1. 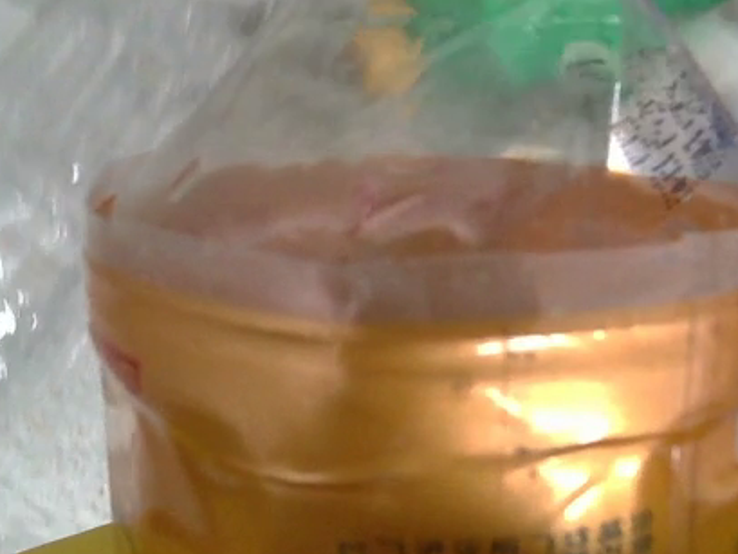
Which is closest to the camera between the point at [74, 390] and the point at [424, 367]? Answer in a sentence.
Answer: I'd say the point at [424, 367].
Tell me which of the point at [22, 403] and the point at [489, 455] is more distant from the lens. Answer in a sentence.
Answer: My answer is the point at [22, 403].
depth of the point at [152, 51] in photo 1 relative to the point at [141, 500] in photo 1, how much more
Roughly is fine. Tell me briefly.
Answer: Something like 19 cm.
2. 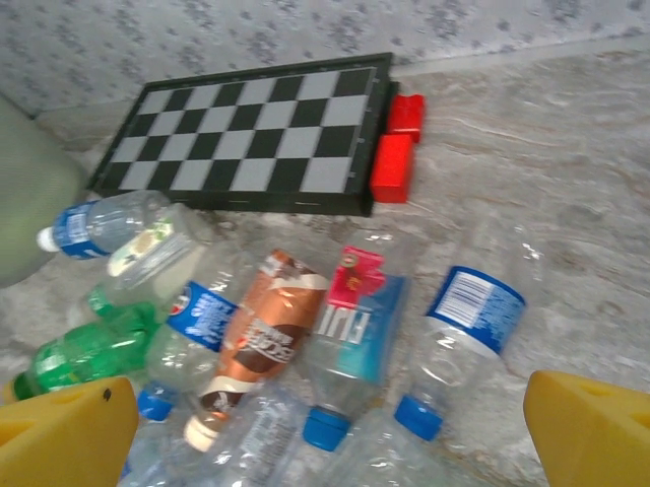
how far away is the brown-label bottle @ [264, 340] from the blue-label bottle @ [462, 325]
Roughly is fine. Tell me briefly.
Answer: 14 cm or so.
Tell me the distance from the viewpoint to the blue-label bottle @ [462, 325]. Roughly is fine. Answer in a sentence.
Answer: I'd say 25 cm.
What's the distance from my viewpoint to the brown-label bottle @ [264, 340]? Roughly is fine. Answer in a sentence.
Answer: The depth is 30 cm.
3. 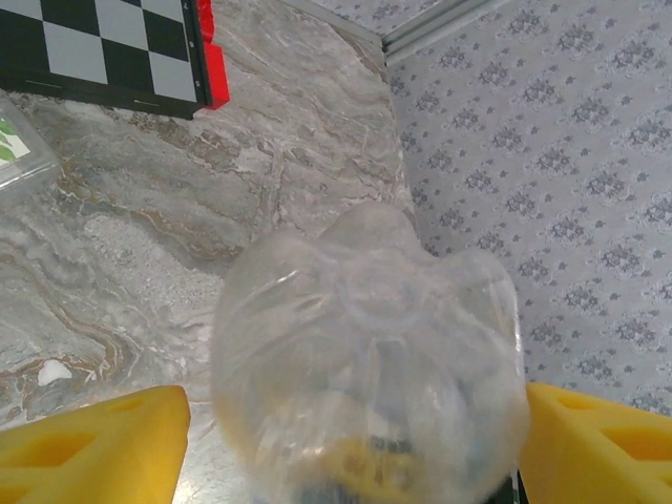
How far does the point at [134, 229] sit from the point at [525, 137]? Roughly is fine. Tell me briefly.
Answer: approx 62 cm
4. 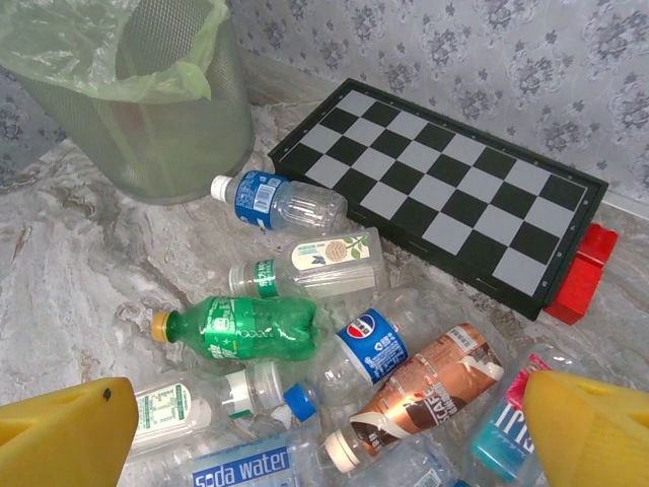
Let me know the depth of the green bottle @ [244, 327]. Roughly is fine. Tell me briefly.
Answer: Approximately 36 cm.
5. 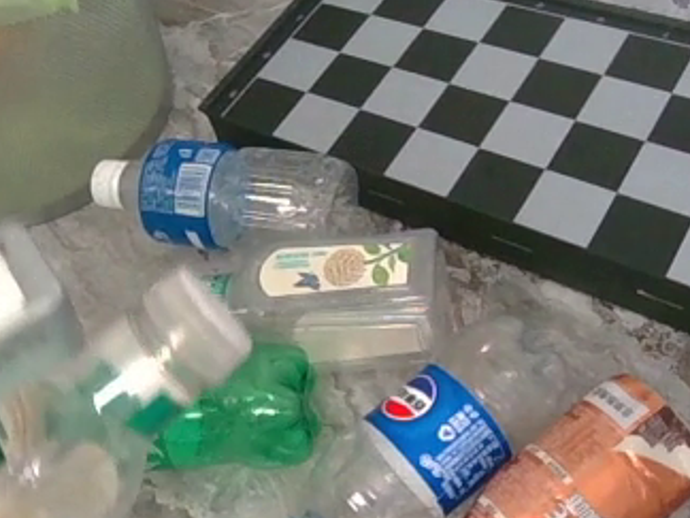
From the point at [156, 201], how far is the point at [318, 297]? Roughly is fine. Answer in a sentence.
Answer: It's about 12 cm.
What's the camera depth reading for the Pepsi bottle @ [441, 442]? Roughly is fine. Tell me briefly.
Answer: Somewhere near 36 cm.
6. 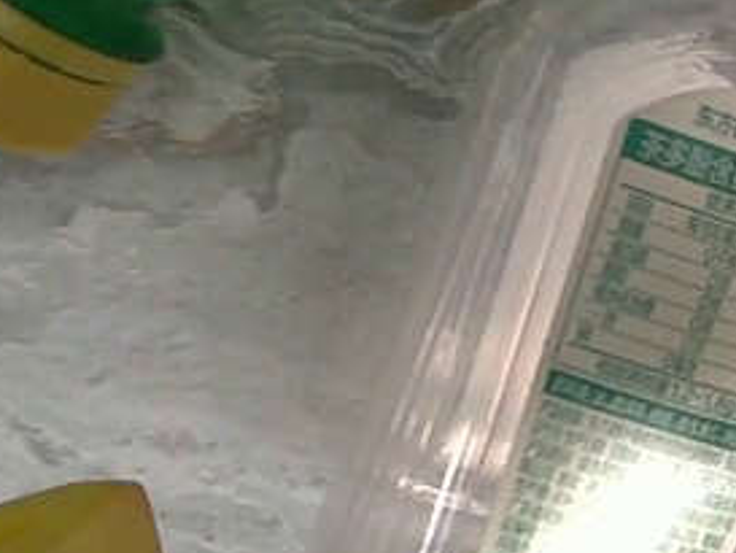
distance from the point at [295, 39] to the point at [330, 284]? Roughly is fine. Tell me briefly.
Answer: Close to 4 cm.
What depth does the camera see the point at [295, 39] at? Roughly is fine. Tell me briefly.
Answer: Roughly 16 cm from the viewpoint.
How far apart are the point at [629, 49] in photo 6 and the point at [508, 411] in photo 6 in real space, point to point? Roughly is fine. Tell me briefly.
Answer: About 4 cm.
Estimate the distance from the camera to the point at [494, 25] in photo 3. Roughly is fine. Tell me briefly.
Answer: 70 cm.
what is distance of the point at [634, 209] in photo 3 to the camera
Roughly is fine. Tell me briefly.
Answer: 61 cm from the camera.
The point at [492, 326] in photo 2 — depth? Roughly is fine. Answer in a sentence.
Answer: Its depth is about 25 cm.
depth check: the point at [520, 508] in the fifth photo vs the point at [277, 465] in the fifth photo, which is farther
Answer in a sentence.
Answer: The point at [277, 465] in the fifth photo is deeper.
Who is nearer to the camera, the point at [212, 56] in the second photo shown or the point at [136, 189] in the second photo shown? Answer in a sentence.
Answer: The closer one is the point at [136, 189] in the second photo shown.
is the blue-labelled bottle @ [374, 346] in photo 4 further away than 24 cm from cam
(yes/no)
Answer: yes
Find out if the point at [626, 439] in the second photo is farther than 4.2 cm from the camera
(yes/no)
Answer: yes
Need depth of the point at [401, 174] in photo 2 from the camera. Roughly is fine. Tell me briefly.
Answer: Looks like 36 cm.
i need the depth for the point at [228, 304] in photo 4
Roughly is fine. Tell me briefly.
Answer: Close to 37 cm.
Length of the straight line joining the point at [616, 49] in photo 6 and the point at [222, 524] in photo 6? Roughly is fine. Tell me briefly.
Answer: Best guess: 12 cm.
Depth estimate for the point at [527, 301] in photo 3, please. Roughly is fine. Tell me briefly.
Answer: Roughly 72 cm.
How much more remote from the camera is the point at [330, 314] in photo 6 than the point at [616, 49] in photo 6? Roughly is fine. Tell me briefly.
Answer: by 7 cm
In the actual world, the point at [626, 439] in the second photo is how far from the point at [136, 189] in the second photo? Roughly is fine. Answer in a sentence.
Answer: They're about 48 cm apart.
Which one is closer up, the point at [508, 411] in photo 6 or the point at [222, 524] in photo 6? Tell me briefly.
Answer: Closer: the point at [508, 411] in photo 6
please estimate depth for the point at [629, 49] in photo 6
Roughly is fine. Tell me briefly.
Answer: 11 cm or so.
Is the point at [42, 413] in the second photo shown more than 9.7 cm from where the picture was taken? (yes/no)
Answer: no
